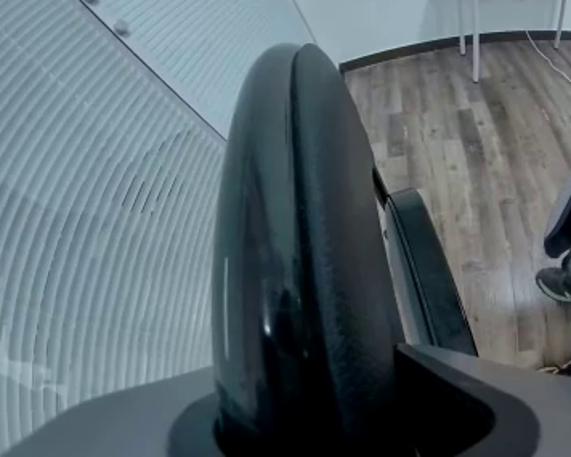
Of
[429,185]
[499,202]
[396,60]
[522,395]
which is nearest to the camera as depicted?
[522,395]

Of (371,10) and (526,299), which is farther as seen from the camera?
(371,10)

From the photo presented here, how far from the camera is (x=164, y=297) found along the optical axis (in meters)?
0.542

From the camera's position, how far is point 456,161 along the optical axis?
1.028 metres

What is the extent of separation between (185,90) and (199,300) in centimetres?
55.3

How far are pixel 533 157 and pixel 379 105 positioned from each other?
3.423 ft

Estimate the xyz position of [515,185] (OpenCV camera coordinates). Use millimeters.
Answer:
(1077, -220, 814)

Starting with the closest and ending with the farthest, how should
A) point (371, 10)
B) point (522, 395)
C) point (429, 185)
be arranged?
point (522, 395)
point (429, 185)
point (371, 10)

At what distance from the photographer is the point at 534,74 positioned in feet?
3.141

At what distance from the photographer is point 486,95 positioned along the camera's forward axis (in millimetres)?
1094

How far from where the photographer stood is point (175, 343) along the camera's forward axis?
544mm

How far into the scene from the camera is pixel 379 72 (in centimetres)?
165.5

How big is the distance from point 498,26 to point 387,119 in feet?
4.521

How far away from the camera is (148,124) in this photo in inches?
21.23

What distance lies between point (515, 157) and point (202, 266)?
4.827 ft

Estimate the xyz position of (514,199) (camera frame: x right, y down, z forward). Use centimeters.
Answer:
(103.4, -14.2, 79.5)

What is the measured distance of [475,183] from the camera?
3.040ft

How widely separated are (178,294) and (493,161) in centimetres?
143.7

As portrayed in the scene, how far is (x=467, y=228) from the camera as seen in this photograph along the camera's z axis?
34.07 inches

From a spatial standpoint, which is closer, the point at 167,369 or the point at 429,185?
the point at 167,369

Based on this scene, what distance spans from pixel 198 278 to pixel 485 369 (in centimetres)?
64.7

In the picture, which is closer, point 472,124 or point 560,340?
point 560,340

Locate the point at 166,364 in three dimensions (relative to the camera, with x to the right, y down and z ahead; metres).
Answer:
(-0.285, 0.303, 0.512)
